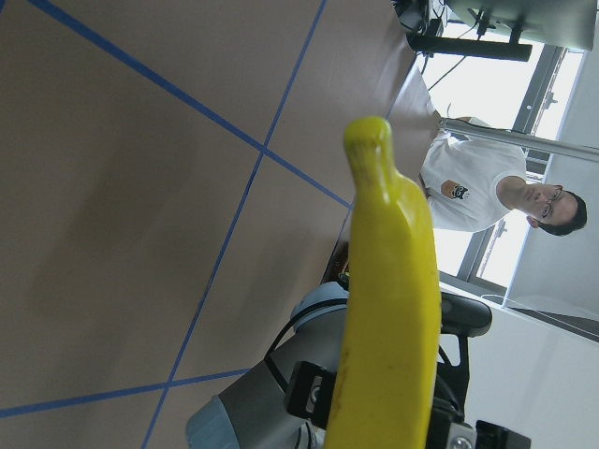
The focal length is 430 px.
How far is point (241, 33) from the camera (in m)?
0.563
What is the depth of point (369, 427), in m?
0.119
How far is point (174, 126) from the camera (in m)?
0.524
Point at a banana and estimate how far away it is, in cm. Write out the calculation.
Location: (386, 374)
Opposite edges: (351, 282), (438, 288)
Apparent size = √((438 - 351)² + (288 - 282)²) = 87 px
Real size ≈ 2.4 cm
Depth = focal length × real size / apparent size = 430 × 2.4 / 87 = 11.9 cm
